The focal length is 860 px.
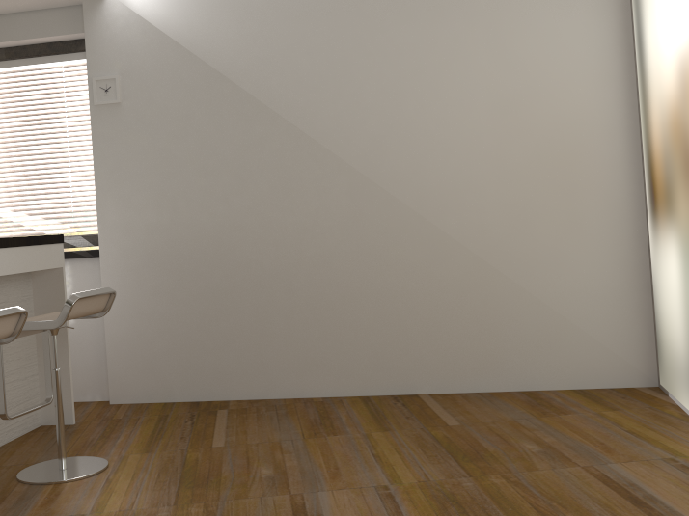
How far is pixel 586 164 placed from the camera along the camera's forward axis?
5.10 metres

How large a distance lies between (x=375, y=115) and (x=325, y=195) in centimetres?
59

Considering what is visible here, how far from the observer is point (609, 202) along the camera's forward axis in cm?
509

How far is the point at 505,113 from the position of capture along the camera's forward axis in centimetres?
515

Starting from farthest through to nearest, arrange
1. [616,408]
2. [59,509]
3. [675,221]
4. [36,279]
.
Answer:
[36,279] → [616,408] → [675,221] → [59,509]

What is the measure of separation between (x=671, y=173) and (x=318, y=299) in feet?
7.21

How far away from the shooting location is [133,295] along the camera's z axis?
5.55 m

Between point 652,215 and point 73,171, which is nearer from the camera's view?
point 652,215

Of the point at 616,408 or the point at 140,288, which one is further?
the point at 140,288

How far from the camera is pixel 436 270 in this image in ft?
17.3

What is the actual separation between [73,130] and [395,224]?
7.80 ft

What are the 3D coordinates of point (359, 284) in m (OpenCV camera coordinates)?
(0.09, 0.16, 5.34)

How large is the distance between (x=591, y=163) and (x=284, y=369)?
7.41 feet

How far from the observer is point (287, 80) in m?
5.33

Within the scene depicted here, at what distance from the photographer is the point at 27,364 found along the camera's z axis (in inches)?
196

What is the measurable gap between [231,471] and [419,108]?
248 centimetres

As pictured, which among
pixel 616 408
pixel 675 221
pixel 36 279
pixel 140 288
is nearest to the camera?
pixel 675 221

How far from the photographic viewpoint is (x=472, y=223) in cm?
522

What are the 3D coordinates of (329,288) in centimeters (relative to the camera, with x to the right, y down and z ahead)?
(-9, 19, 536)

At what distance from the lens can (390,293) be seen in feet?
17.4

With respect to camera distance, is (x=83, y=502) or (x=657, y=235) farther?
(x=657, y=235)

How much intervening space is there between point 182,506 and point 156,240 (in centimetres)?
239

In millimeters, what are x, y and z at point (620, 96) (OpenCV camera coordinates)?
(1623, -948, 5048)
